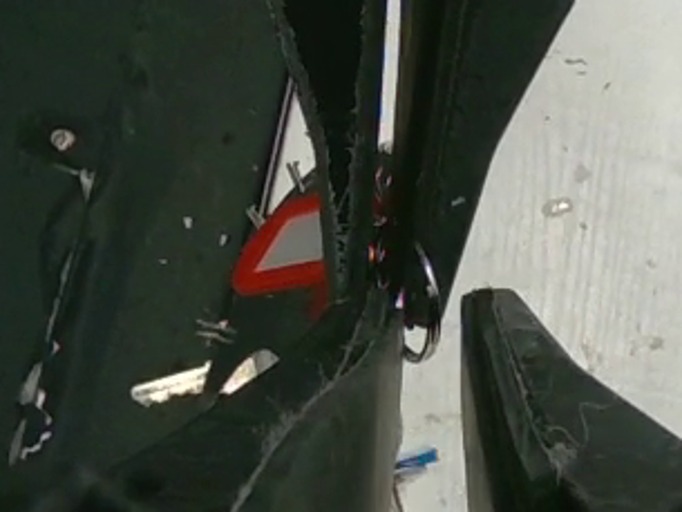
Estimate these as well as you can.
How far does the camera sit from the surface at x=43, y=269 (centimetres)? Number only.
36.3
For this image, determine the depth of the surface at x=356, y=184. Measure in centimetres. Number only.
13.5
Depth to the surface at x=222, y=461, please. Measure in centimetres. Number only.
8.4
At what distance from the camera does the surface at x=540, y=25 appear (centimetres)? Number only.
11.7
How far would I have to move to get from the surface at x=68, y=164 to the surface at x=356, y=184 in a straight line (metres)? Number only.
0.259
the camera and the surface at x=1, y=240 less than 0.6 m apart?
Yes
